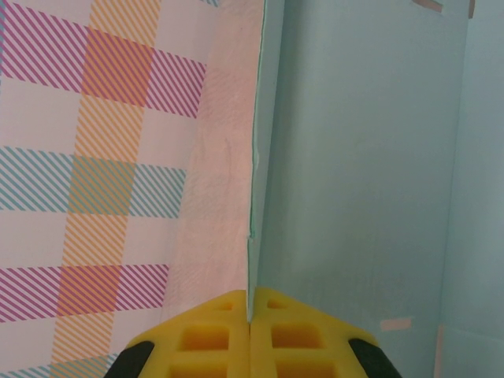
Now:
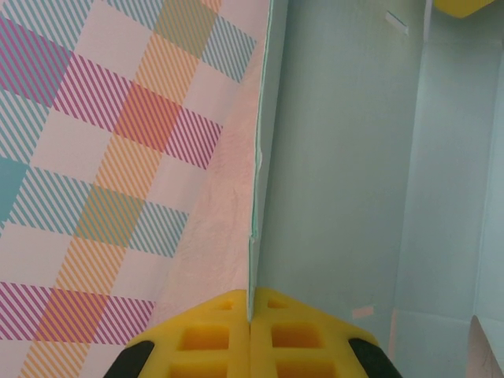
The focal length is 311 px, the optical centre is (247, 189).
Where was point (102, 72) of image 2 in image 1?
[49, 20]
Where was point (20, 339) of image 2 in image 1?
[44, 316]
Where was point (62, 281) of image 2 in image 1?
[69, 258]
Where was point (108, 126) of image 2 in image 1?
[73, 86]
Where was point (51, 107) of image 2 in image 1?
[2, 75]
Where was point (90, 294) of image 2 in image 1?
[102, 267]
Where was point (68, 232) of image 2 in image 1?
[61, 210]
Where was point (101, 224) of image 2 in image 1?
[95, 195]
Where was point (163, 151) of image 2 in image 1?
[144, 105]
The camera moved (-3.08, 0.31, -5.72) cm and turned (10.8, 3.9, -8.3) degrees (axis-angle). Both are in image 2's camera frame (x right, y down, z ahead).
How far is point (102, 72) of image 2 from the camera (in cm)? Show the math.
In image 1: (49, 20)
Lens distortion: small
Corrected for the turn = (49, 20) rotated by (-10.8, -3.9, 8.3) degrees = (59, 58)
Parallax in x = 59 − 102 = -43 px
Pixels from centre = 59 − 247 = -188 px
Depth = (focal length × move right − pixels from centre × move ahead) / parallax = (311 × (-3.08) − (-188) × (-5.72)) / (-43) = (-957.88 − 1075.36) / (-43) = -2033.24 / (-43) = 47.3 cm
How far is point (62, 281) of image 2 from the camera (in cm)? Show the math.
In image 1: (69, 258)
Lens distortion: small
Corrected for the turn = (69, 258) rotated by (-10.8, -3.9, 8.3) degrees = (15, 296)
Parallax in x = 15 − 62 = -47 px
Pixels from centre = 15 − 247 = -232 px
Depth = (focal length × move right − pixels from centre × move ahead) / parallax = (311 × (-3.08) − (-232) × (-5.72)) / (-47) = (-957.88 − 1327.04) / (-47) = -2284.92 / (-47) = 48.6 cm
